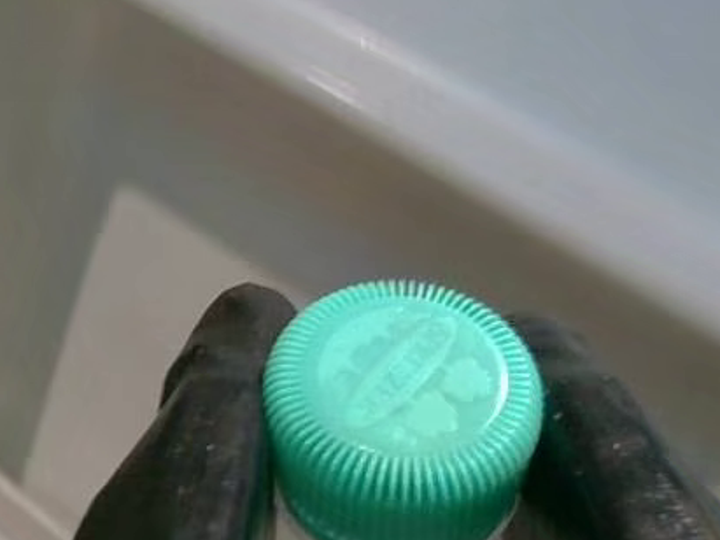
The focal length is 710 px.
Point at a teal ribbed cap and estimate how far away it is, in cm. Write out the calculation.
Position in the image: (403, 414)
Edge pixels: (268, 425), (542, 425)
Size in the image = 542 - 268 = 274 px
Real size: about 2.8 cm
Distance from the camera = focal length * real size / size in the image = 710 * 2.8 / 274 = 7.3 cm
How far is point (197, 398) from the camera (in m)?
0.070
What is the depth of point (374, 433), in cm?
7.1
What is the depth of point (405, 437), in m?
0.071
